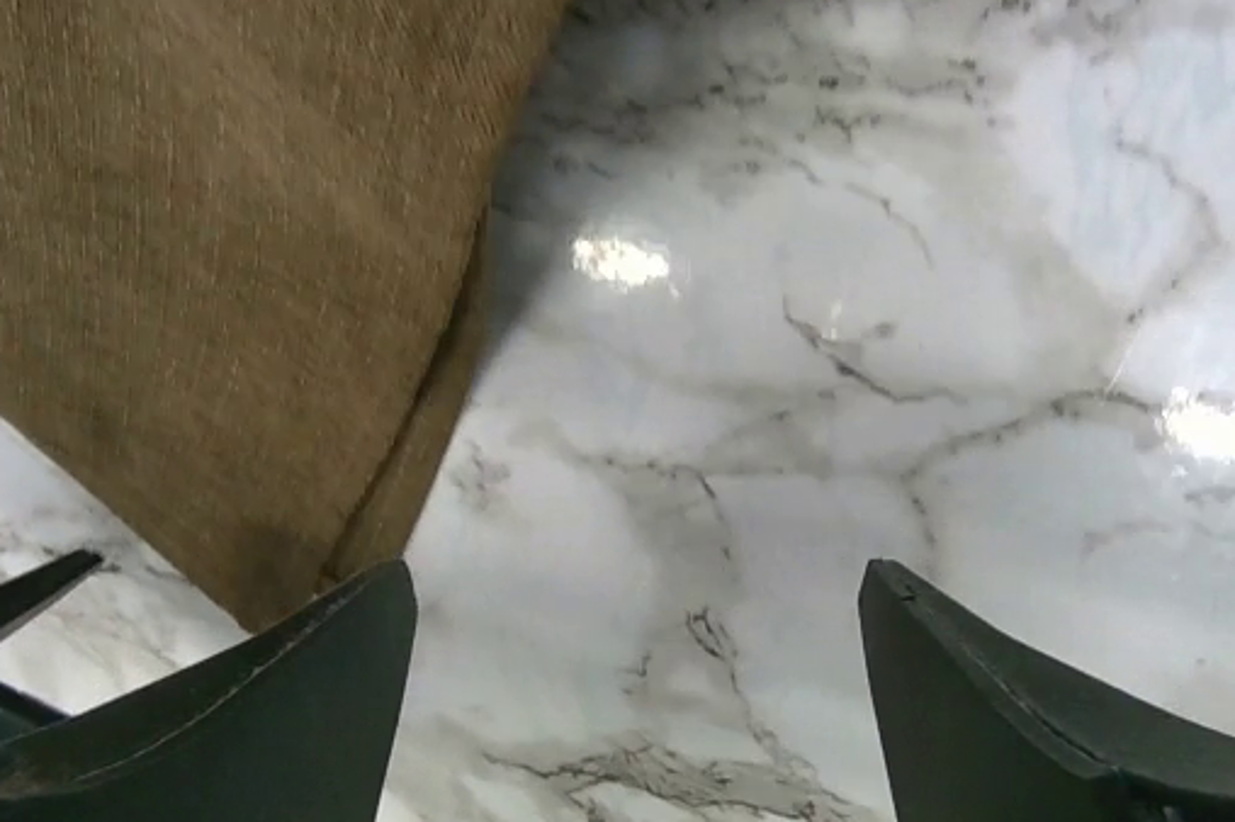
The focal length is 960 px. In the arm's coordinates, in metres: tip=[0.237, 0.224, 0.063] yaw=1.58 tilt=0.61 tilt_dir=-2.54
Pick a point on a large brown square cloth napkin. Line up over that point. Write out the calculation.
Large brown square cloth napkin: pixel (205, 103)
Spot straight below the gripper: (731, 473)
Offset right in the image ≈ -0.082 m
Offset up in the image ≈ 0.072 m
Image right, in the arm's axes = (cos(yaw), sin(yaw)) = (cos(1.58), sin(1.58)) = (-0.009, 1.000)
Image up, in the arm's axes = (-sin(yaw), cos(yaw)) = (-1.000, -0.009)
Move = offset right × image right + offset up × image up = -0.082 × (-0.009, 1.000) + 0.072 × (-1.000, -0.009) = (-0.071, -0.083) m
New position = tip + move = (0.237, 0.224) + (-0.071, -0.083) = (0.166, 0.141) m
Length of the move = √((-0.071)² + (-0.083)²) = 0.109 m
Lined up before the move (within 0.02 m)? 0.109 ≥ 0.02, so no
